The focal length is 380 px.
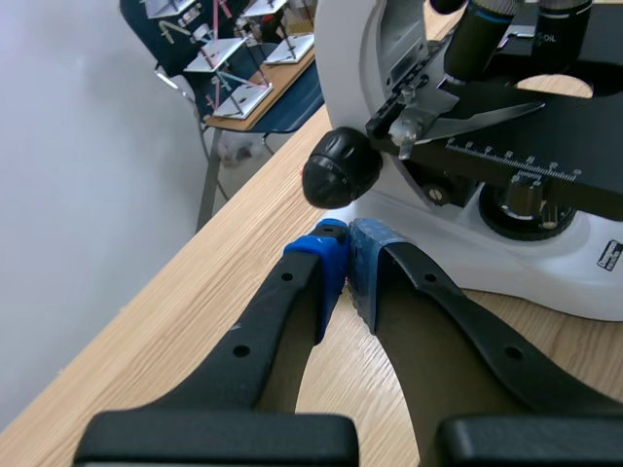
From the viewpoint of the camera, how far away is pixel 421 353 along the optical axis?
0.09m

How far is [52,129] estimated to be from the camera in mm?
1040

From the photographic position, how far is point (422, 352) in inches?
3.57

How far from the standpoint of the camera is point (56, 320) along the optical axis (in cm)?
110.3

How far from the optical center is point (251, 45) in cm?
137.8

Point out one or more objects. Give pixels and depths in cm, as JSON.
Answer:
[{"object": "stage clip", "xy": [458, 118], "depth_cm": 20.3}]

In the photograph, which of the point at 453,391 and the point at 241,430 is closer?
the point at 241,430

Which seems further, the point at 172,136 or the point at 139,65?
the point at 172,136

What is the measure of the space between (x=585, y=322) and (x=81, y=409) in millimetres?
486

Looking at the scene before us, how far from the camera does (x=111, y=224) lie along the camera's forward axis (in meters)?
1.22

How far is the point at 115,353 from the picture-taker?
433 millimetres

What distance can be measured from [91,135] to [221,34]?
0.51 m

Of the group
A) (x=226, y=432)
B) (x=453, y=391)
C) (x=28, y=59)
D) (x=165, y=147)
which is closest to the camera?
(x=226, y=432)

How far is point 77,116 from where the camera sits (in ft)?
3.59

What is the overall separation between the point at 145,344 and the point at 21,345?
874 mm

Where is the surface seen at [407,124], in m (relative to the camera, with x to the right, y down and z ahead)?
(0.049, -0.062, 0.203)

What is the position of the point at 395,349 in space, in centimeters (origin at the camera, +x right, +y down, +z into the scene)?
(2.3, 3.1, 10.7)

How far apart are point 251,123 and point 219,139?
84.7 cm
